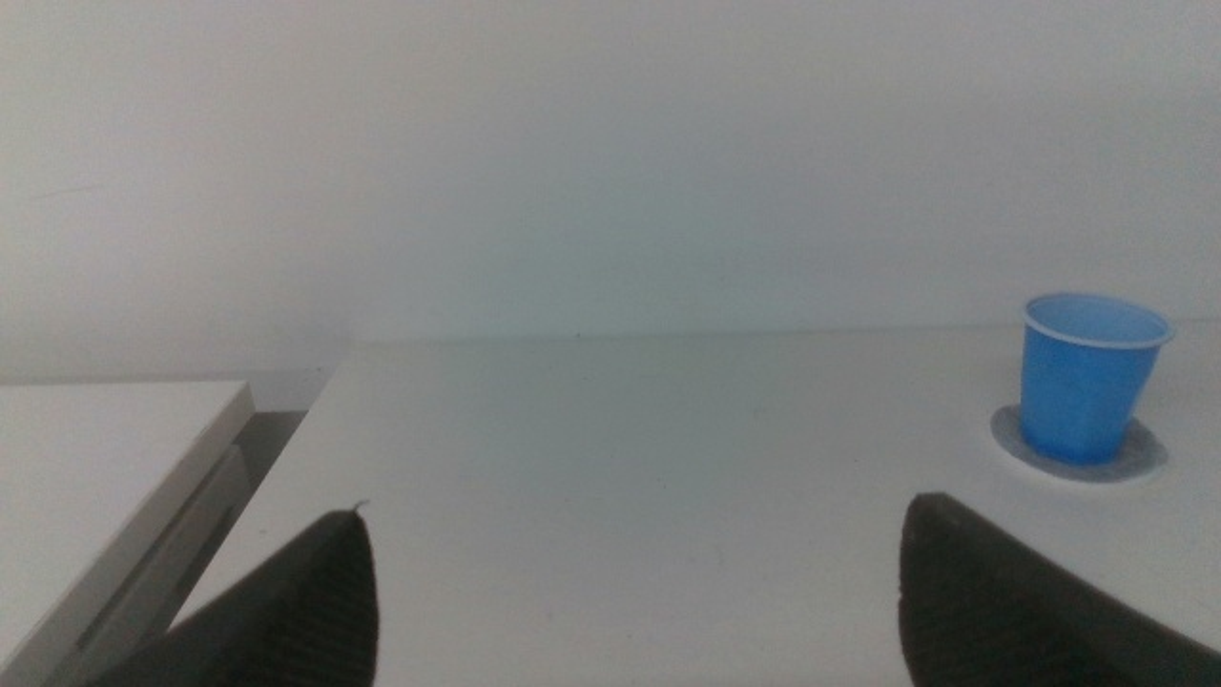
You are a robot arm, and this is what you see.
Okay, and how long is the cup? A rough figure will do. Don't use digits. Ten centimetres.
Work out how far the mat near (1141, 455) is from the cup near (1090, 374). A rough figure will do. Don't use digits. Seven centimetres.
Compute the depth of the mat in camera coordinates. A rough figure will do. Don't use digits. Forty-seven centimetres.
